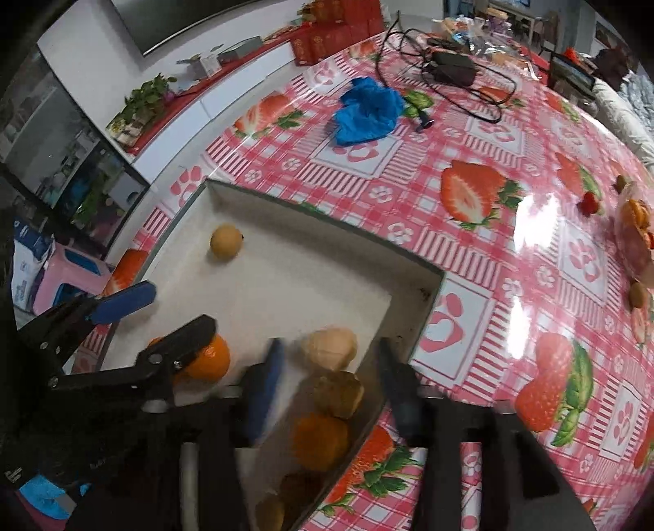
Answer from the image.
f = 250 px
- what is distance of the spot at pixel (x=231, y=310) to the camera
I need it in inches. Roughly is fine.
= 7
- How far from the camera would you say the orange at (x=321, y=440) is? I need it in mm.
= 109
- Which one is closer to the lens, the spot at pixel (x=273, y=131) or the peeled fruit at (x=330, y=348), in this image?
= peeled fruit at (x=330, y=348)
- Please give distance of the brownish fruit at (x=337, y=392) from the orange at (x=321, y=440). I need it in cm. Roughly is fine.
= 3
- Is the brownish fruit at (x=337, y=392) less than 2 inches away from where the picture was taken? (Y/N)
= N
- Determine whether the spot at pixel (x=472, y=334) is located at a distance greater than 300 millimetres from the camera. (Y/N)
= N
